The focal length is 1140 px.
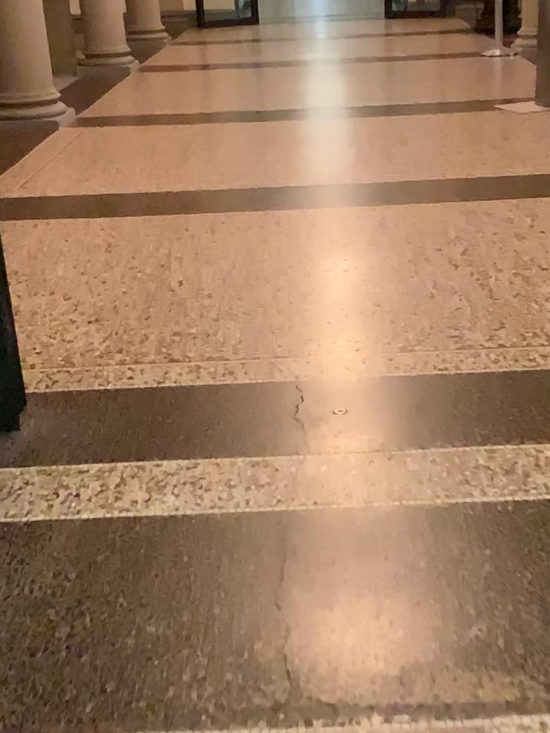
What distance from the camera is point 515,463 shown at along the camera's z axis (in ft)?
8.99

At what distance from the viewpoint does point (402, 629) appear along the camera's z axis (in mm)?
2117

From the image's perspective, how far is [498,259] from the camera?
4.32m

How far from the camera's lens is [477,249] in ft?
14.7

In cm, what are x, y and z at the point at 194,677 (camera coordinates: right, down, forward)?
(-14, 55, 203)

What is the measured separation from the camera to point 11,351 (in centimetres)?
328

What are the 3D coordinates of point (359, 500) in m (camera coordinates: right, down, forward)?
(0.20, 0.31, 2.63)

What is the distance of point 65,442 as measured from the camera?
301 centimetres

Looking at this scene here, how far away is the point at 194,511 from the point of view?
2627 mm

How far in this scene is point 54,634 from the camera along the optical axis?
2179 millimetres

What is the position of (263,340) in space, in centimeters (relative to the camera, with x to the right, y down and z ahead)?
(-4, -8, 365)

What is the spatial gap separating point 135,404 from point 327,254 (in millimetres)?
1521

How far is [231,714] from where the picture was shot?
1.93 m
